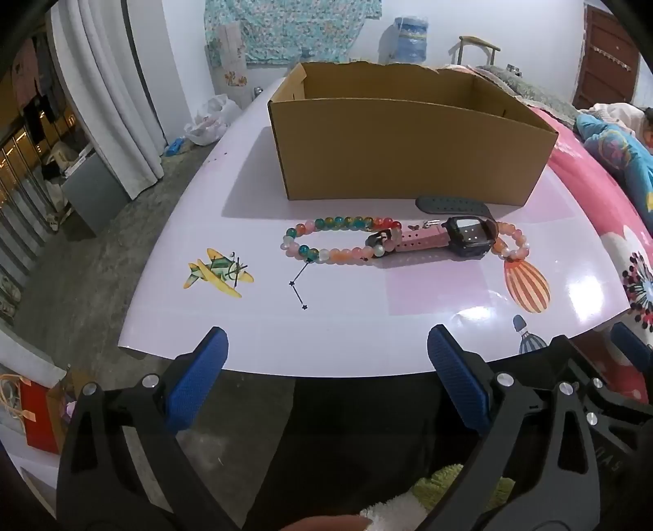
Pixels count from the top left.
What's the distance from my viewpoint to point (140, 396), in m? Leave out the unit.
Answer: 0.053
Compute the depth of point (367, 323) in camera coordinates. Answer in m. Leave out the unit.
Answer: 0.177
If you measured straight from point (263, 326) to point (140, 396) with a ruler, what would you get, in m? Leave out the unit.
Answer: 0.126
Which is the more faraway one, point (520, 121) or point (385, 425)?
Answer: point (520, 121)
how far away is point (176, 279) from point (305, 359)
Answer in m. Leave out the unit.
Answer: 0.143
